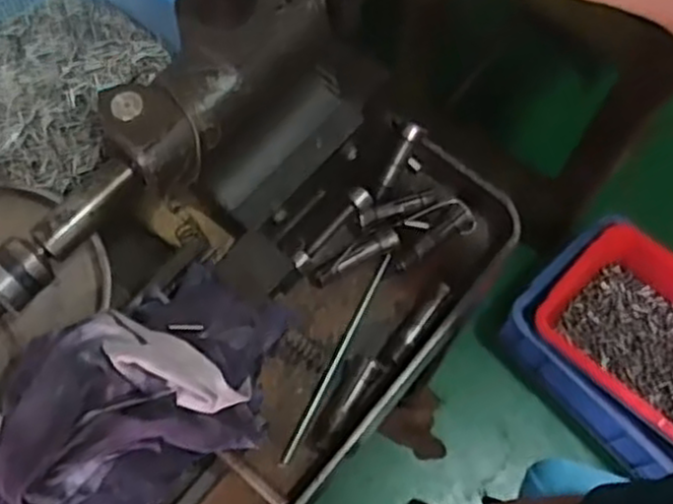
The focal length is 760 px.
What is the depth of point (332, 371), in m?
0.618
